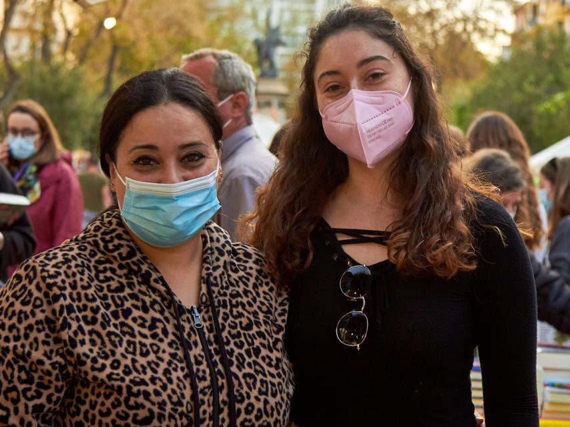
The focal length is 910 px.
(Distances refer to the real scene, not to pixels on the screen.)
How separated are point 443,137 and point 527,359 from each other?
71 cm

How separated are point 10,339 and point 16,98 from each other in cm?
2884

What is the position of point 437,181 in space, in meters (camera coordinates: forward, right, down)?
(2.61, 0.44, -0.09)

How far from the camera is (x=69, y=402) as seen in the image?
7.46 ft

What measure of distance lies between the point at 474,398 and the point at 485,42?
3965cm

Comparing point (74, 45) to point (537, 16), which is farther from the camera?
point (537, 16)

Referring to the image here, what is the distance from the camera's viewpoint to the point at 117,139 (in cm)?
249

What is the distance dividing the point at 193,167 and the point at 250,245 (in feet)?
1.43

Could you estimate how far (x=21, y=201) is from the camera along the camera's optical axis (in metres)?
4.84

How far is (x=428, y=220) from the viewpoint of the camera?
2.54m

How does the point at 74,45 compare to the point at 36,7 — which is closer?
the point at 36,7

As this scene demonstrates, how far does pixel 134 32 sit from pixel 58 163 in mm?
20117

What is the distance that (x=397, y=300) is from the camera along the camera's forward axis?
8.21 ft

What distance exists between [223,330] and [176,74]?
0.72 meters

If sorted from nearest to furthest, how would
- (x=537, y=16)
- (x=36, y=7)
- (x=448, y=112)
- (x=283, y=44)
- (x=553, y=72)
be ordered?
(x=448, y=112) → (x=36, y=7) → (x=283, y=44) → (x=553, y=72) → (x=537, y=16)

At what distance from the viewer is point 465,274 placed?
2.51 m

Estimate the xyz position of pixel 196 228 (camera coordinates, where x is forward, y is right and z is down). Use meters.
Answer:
(2.54, -0.25, 0.04)

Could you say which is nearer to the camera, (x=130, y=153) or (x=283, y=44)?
(x=130, y=153)

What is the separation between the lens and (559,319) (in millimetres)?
4483

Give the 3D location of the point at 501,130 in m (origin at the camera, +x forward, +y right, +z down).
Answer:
(6.14, 1.48, -0.57)

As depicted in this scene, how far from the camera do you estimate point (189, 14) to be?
34087 millimetres

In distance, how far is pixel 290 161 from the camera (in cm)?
292

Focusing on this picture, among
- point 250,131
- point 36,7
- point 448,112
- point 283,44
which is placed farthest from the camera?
point 283,44
